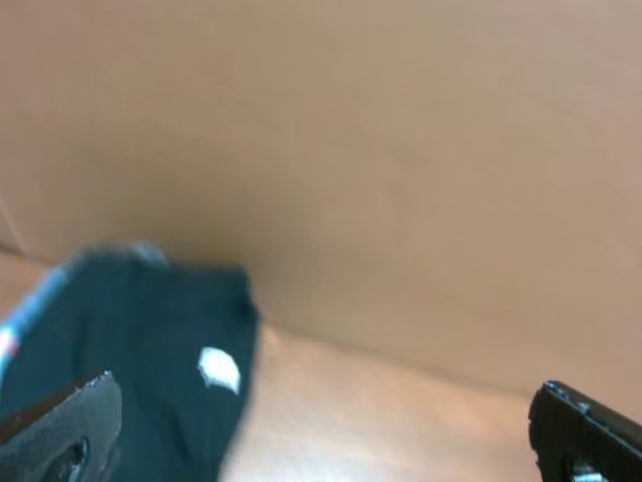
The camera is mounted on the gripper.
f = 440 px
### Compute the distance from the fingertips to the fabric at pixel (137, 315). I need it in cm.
41.0

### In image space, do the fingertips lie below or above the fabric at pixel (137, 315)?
below

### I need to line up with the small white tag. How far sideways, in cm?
11.3 to the left

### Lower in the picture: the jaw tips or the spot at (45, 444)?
the spot at (45, 444)

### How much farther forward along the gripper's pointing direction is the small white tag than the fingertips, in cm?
26.7

